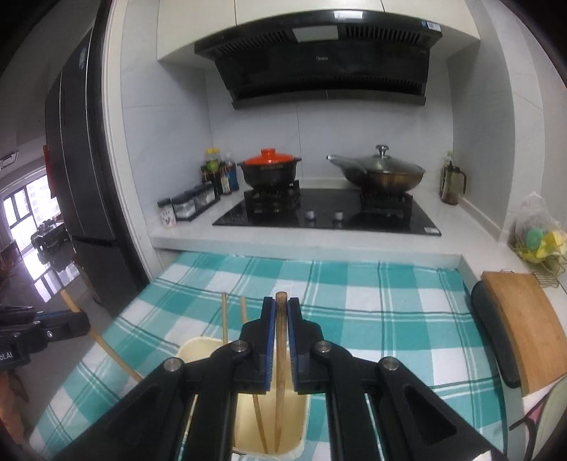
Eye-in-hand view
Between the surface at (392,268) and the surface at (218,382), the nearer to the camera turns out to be the surface at (218,382).
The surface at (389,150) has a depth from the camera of 33.4 inches.
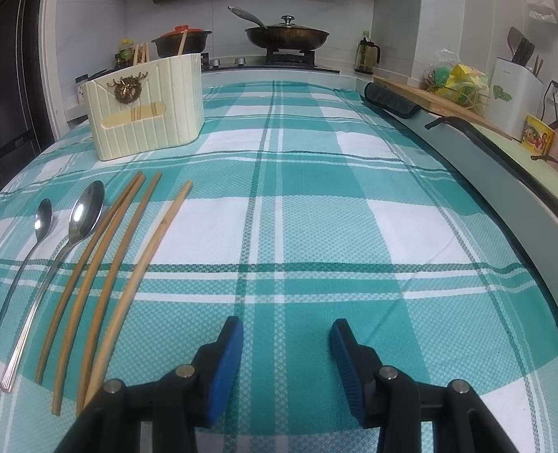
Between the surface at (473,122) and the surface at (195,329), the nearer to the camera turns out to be the surface at (195,329).
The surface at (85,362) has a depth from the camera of 3.5 inches.
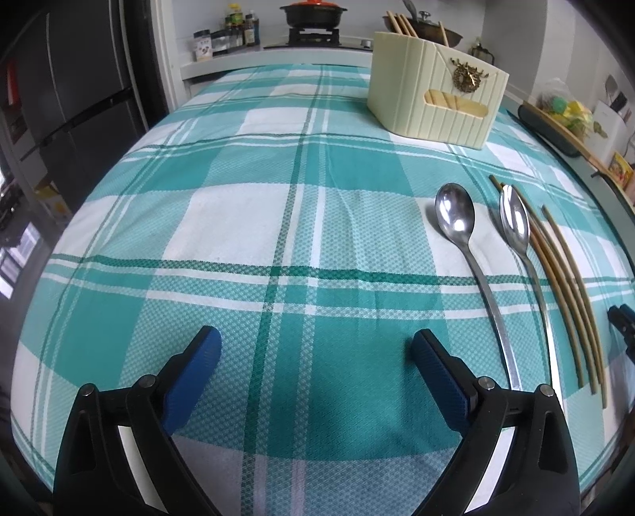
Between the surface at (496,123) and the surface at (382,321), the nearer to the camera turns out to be the surface at (382,321).
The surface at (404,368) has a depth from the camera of 4.1 inches.
